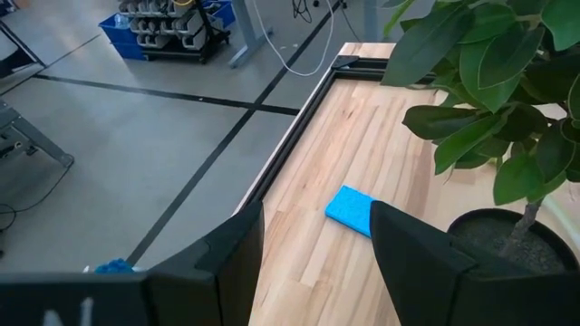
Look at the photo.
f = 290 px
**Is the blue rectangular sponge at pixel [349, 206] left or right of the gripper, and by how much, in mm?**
84 mm right

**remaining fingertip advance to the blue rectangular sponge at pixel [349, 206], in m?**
Around 0.342 m

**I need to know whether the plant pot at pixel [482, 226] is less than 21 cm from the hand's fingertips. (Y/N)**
N

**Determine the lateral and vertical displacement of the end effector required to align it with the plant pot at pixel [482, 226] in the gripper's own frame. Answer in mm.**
217 mm right, then 132 mm down

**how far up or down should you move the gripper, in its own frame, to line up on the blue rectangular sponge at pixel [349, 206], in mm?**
177 mm down

